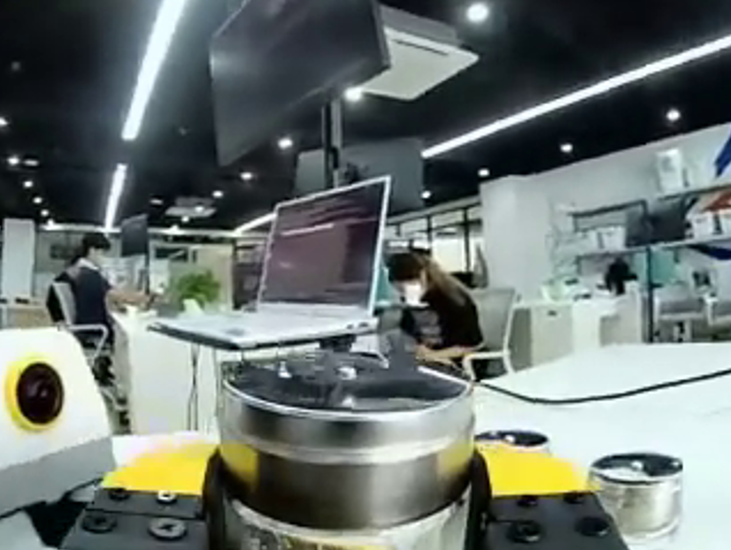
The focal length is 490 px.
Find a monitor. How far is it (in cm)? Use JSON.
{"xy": [322, 249], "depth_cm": 88.2}
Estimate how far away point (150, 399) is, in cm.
178.1
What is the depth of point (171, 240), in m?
5.78
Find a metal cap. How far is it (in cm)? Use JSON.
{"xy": [339, 440], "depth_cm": 8.2}
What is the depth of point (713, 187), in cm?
391.6
